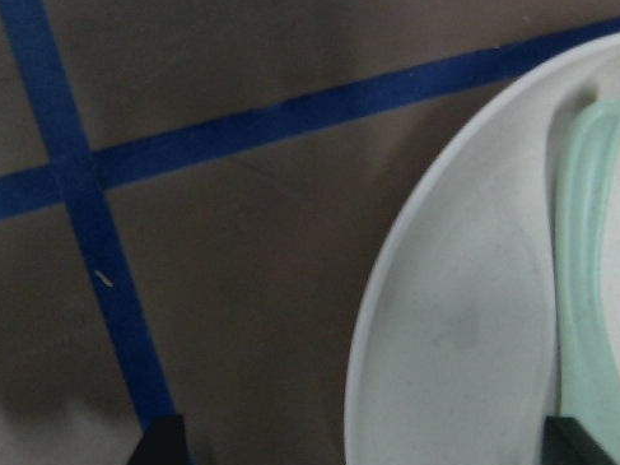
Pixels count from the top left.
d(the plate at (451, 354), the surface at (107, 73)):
12.6 centimetres
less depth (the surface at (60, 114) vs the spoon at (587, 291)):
the surface at (60, 114)
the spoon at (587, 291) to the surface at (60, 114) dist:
16.6 centimetres
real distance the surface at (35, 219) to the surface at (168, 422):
5.9 centimetres
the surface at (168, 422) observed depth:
14.1 centimetres
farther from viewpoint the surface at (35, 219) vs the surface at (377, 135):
the surface at (377, 135)
